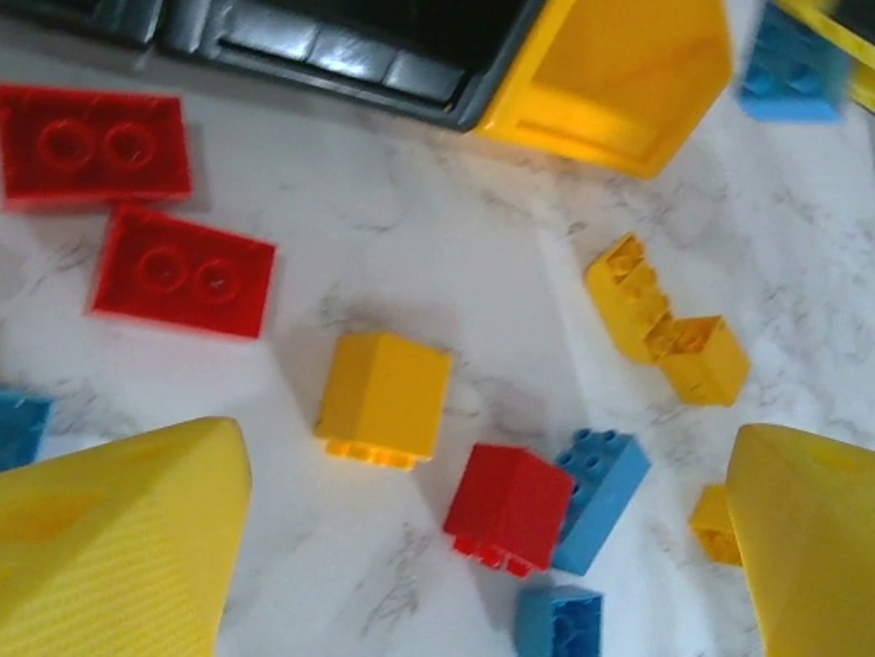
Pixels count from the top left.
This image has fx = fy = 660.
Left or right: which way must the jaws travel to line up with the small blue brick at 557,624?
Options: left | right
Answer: right
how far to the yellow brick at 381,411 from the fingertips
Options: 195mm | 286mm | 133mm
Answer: 133mm
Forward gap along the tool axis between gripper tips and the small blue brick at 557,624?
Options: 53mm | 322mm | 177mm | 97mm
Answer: 97mm
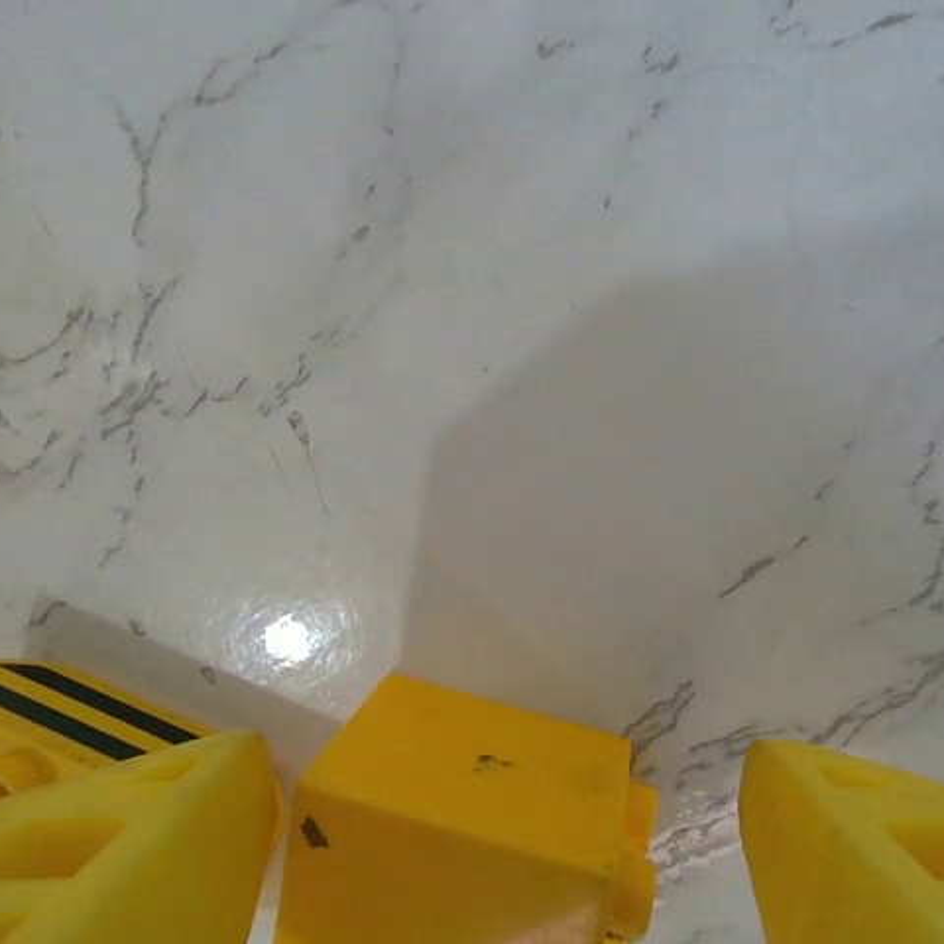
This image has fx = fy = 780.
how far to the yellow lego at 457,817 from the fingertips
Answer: 8mm.
